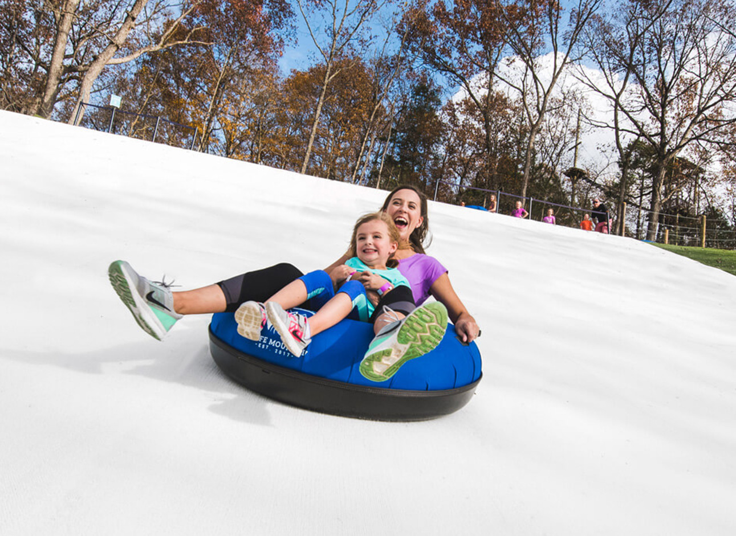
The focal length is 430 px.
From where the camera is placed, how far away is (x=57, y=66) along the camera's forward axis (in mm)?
11680

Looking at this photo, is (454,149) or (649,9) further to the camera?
(454,149)

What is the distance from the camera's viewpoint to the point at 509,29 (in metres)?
17.0

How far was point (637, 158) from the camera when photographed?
2103cm

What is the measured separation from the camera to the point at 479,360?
166 centimetres

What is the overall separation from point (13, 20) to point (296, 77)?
11.3 metres

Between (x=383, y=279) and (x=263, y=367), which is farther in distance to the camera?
(x=383, y=279)

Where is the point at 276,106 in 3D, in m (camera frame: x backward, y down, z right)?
(-19.98, -7.50, -4.23)

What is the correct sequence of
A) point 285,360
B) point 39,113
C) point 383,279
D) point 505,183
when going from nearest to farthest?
point 285,360 < point 383,279 < point 39,113 < point 505,183

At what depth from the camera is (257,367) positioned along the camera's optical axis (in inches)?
55.3

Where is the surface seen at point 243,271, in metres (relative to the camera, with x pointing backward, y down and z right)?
(-3.01, 0.02, -0.87)

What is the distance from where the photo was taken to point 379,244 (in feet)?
6.13

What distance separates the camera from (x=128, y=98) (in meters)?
20.1

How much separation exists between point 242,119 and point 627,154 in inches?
669

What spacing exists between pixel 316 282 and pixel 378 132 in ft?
69.5

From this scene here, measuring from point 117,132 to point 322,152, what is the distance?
969 cm

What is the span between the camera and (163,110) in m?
20.5

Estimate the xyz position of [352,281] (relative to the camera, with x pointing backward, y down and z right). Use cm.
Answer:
(-160, 5, -6)

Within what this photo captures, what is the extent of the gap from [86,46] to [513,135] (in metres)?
19.4

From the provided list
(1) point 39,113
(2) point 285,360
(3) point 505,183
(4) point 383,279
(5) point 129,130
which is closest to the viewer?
(2) point 285,360

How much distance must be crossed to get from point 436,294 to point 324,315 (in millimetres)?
732

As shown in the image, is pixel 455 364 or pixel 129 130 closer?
pixel 455 364

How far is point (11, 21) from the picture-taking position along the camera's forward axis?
14102 millimetres
